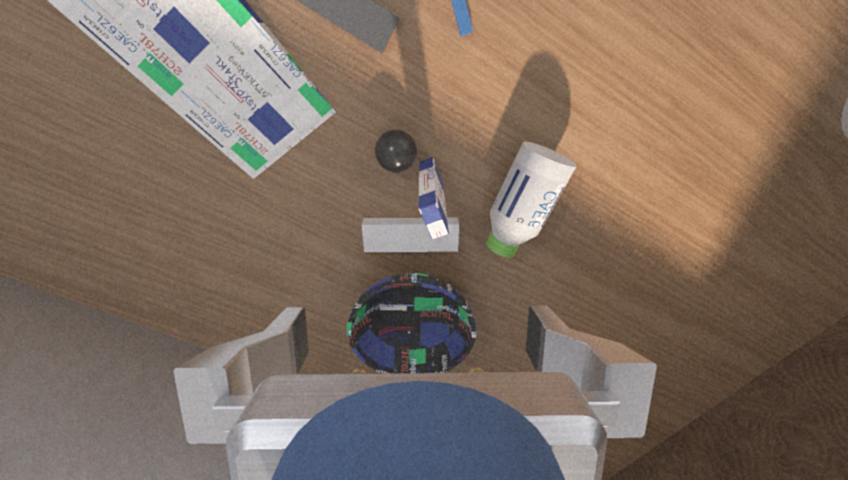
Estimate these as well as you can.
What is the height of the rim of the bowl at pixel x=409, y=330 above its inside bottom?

4 cm

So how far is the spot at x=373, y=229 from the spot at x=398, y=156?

9 cm

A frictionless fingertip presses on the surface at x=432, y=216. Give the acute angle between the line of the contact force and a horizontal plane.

90 degrees

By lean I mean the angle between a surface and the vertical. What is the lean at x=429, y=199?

1 degree

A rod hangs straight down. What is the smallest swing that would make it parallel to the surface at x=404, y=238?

90 degrees

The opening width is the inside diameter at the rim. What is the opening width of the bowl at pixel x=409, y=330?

13 cm

